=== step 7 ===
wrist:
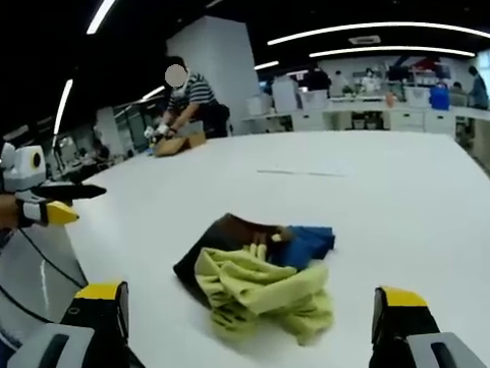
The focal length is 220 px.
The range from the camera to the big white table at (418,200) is 32.9 cm.
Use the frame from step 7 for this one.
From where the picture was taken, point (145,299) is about 26.1 cm away.
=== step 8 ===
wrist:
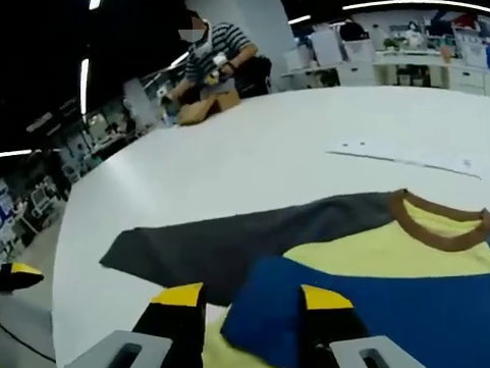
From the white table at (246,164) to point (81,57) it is 440.5 cm.
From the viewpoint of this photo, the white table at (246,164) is 42.9 cm away.
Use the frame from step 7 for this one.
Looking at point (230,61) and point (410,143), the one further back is point (230,61).
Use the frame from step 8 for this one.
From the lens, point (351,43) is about 166.6 cm away.
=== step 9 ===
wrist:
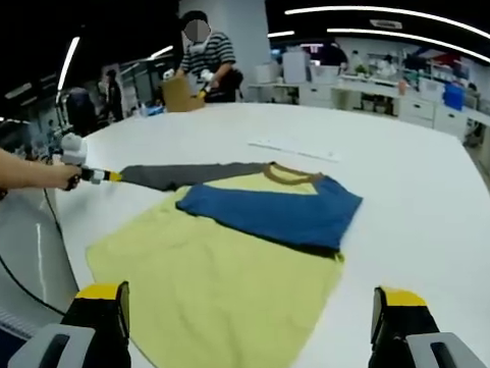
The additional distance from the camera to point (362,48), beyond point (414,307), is 390.6 cm.
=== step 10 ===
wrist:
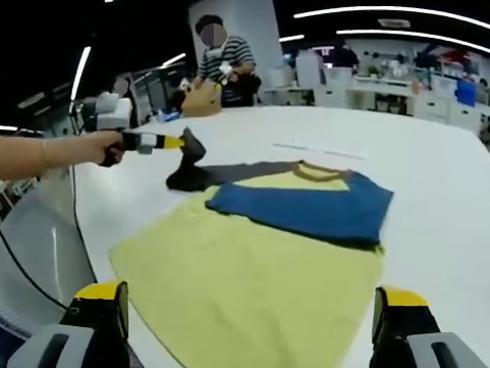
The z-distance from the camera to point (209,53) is 144.2 cm.
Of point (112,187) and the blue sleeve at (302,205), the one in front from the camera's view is the blue sleeve at (302,205).
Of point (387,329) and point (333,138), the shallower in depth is point (387,329).
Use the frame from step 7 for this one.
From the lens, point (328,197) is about 43.8 cm away.
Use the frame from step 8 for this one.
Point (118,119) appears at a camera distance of 434.9 cm.
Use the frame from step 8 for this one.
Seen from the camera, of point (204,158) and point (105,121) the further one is point (105,121).
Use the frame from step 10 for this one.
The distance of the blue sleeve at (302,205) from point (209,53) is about 156.1 cm.
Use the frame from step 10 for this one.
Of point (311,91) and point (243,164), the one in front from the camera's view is point (243,164).
